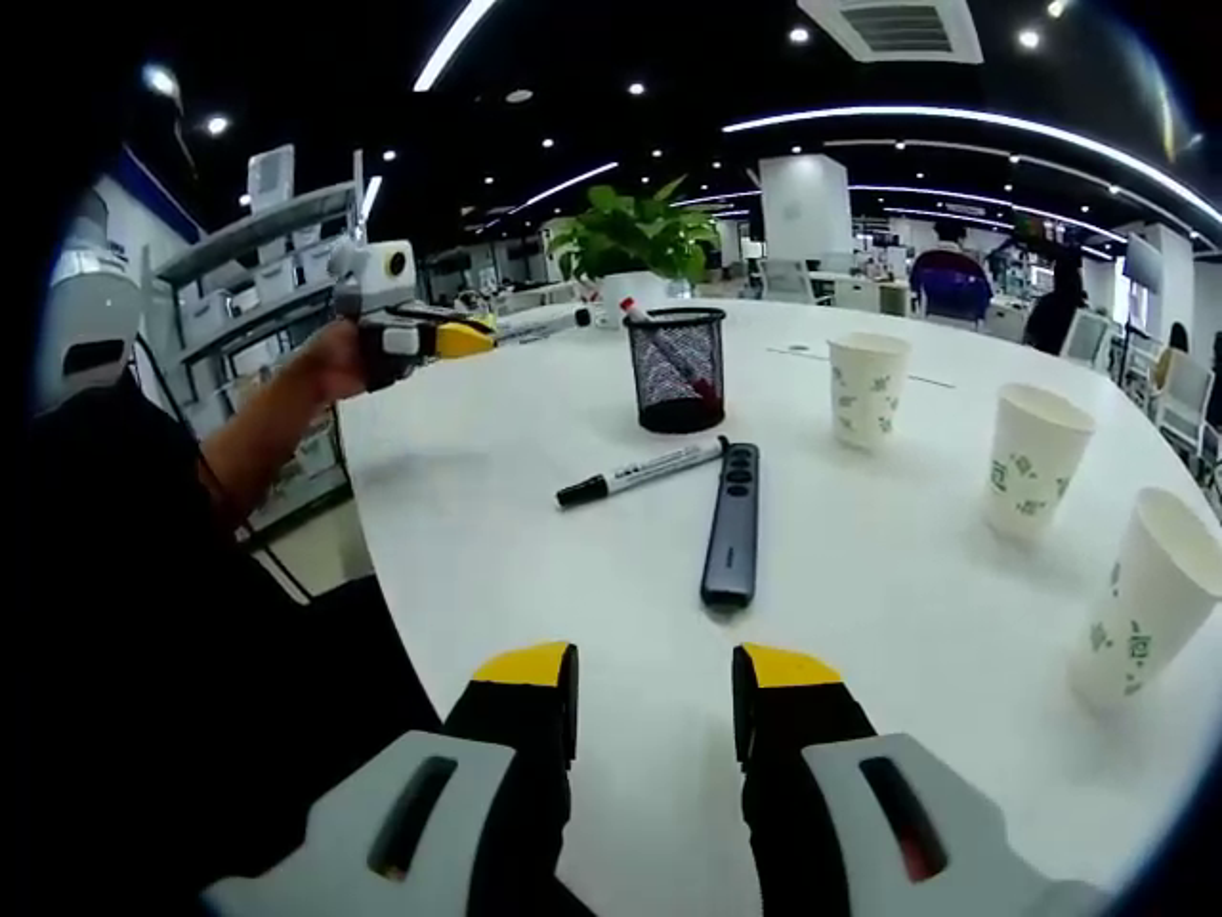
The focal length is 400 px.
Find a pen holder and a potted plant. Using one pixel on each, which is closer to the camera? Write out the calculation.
Pen holder: at (676, 344), depth: about 31.2 cm
Potted plant: at (631, 243), depth: about 71.5 cm
Depths: 31.2 < 71.5
Closer: pen holder
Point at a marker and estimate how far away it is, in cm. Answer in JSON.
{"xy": [697, 453], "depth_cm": 29.2}
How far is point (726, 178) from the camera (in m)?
4.881
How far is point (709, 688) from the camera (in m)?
0.140
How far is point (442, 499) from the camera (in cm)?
29.3
